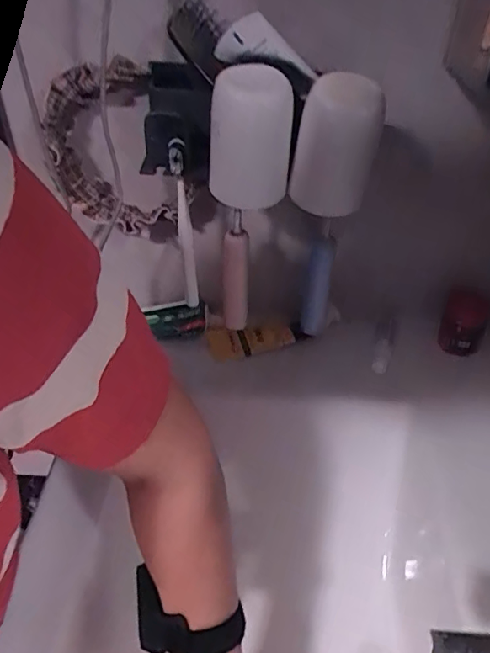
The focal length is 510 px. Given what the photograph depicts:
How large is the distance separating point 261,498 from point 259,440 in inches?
2.77

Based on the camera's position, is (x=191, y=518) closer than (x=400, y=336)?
Yes

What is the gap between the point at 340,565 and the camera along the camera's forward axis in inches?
22.41

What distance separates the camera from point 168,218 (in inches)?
22.20

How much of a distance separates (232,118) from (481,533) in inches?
17.86

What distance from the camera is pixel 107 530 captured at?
0.47 m

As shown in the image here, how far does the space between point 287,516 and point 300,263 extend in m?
0.31

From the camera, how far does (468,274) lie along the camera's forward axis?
624 mm

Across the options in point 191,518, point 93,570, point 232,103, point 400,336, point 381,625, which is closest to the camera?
point 191,518

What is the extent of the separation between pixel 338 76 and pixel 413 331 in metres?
0.41

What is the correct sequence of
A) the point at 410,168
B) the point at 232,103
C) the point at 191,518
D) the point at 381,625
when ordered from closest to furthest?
1. the point at 191,518
2. the point at 232,103
3. the point at 381,625
4. the point at 410,168

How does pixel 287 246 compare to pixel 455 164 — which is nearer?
pixel 455 164

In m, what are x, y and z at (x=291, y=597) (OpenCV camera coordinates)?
(0.053, 0.308, 0.578)

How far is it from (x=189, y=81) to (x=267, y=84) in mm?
94

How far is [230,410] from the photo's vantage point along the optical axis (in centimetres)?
61.5

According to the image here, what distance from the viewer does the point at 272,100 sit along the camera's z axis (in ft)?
1.29

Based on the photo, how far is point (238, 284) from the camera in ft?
1.94

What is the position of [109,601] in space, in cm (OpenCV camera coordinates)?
(-12.4, 25.3, 46.8)

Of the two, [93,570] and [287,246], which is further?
[287,246]

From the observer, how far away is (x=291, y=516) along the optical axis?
596 millimetres

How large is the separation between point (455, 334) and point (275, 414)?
264 mm

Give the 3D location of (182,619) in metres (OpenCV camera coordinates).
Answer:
(-0.047, 0.221, 0.383)

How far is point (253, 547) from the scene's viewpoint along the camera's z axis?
0.60 metres
